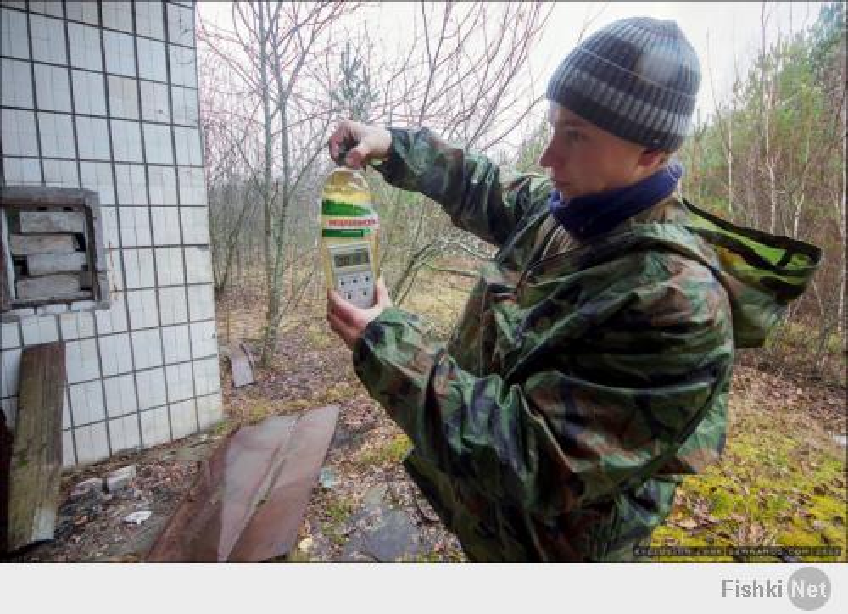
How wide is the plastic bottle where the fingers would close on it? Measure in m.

Roughly 0.102 metres

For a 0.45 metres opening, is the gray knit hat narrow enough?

Yes

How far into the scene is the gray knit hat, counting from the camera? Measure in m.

Roughly 0.843 metres

